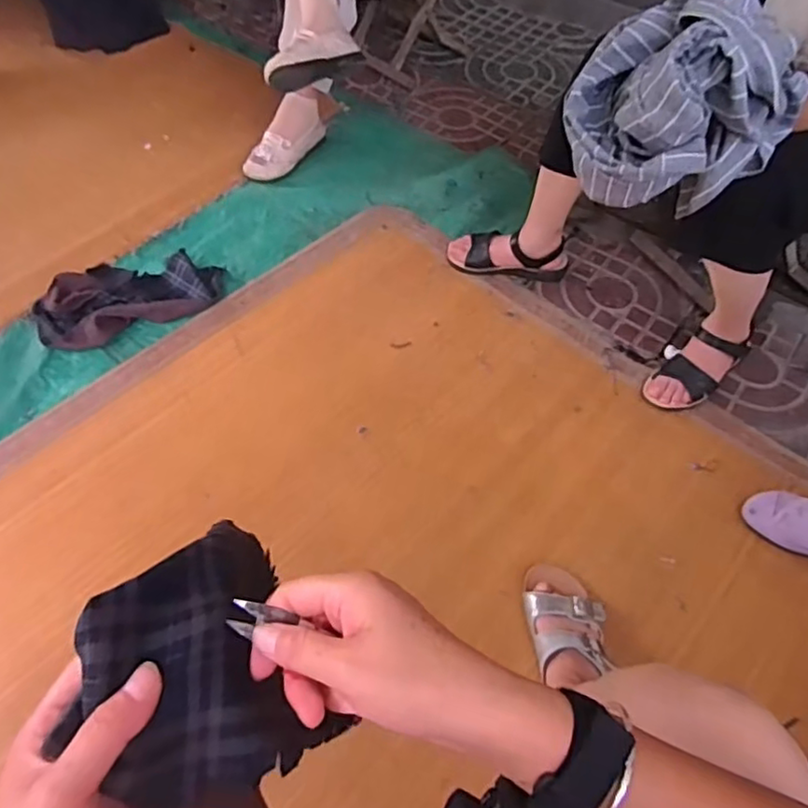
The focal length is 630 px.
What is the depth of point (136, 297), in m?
1.230
